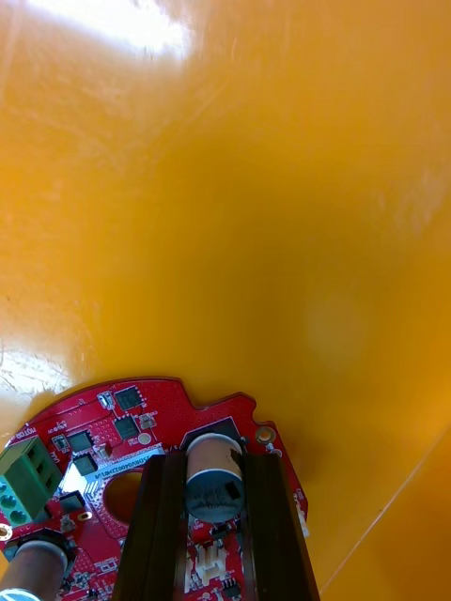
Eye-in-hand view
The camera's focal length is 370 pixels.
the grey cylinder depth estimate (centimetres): 9.0
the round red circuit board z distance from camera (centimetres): 10.2
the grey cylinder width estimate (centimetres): 1.4
